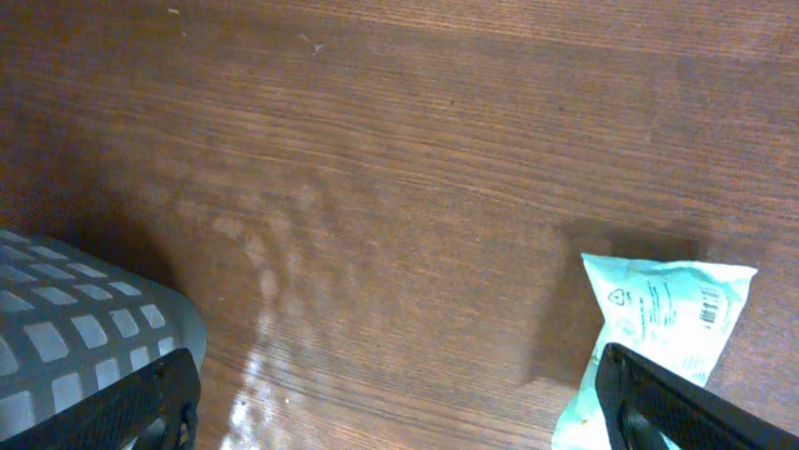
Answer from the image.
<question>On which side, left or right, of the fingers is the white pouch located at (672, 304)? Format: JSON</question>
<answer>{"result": "right"}</answer>
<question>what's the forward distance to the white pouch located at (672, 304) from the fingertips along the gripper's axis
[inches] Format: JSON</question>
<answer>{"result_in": 3.9}</answer>
